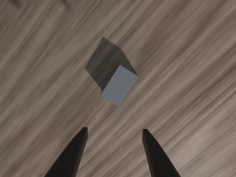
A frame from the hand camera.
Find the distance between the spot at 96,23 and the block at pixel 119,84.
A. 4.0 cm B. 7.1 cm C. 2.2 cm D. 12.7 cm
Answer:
B.
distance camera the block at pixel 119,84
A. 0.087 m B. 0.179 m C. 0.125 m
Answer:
B.
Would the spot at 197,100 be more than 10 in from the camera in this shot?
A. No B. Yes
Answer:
A.
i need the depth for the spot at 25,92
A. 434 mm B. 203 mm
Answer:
B.
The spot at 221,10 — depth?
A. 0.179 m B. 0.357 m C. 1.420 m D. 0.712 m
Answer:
A.
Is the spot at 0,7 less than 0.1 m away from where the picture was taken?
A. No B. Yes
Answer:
A.
